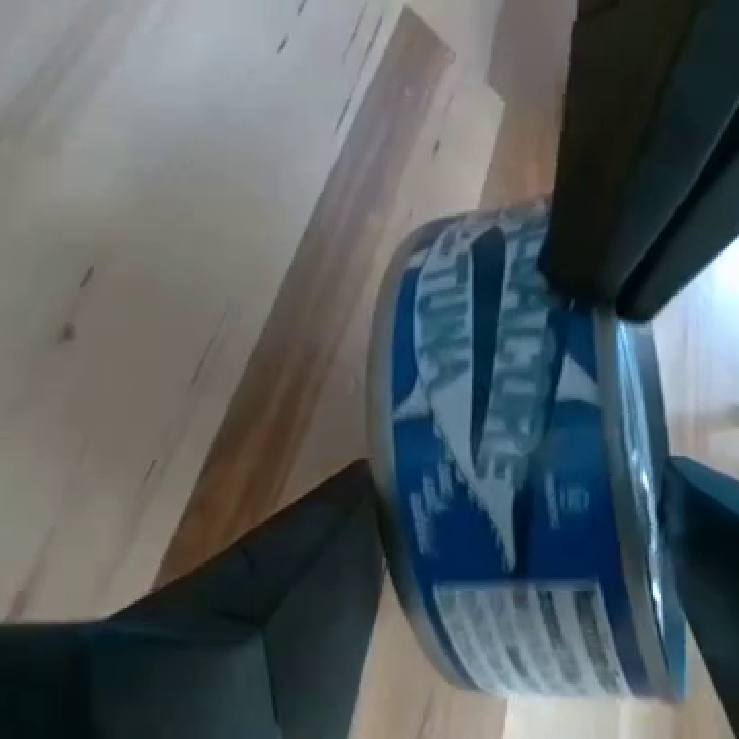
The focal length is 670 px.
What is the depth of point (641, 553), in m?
0.081
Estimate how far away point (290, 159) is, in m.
0.154
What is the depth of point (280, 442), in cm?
13.4
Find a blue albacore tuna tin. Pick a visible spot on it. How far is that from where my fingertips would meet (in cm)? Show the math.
Where the fingertips would meet: pixel (533, 484), depth ~ 10.9 cm
Blue albacore tuna tin: pixel (518, 423), depth ~ 8.2 cm
Forward = object depth - fingertip depth = 8.2 - 10.9 = -2.7 cm
Right of the fingertips ~ -0.4 cm
Down from the fingertips ~ -1.2 cm
Distance = sqrt(forward**2 + right**2 + down**2) = sqrt((-2.7)**2 + (-0.4)**2 + (-1.2)**2) = 3.0 cm
